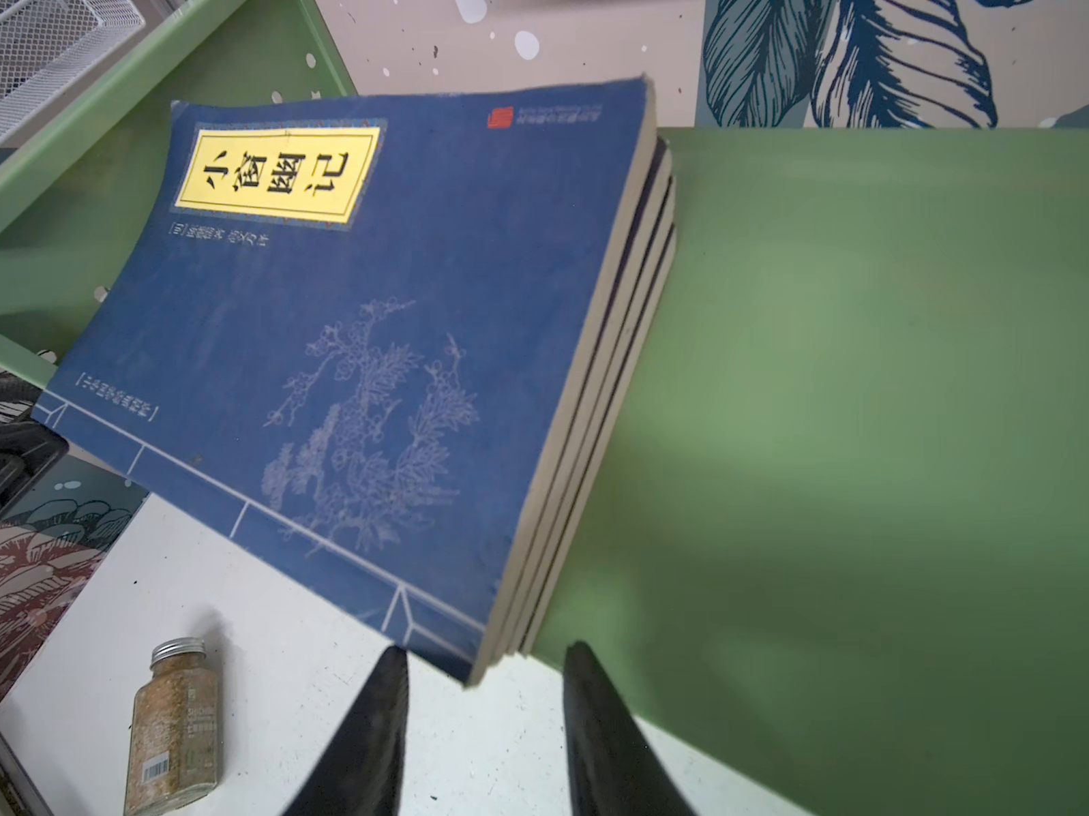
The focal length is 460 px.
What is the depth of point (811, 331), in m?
0.14
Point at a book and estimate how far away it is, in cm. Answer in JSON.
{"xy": [349, 362], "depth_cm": 12.1}
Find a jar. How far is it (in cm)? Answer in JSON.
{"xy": [176, 714], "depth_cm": 37.6}
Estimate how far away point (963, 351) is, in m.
0.12
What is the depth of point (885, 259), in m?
0.14
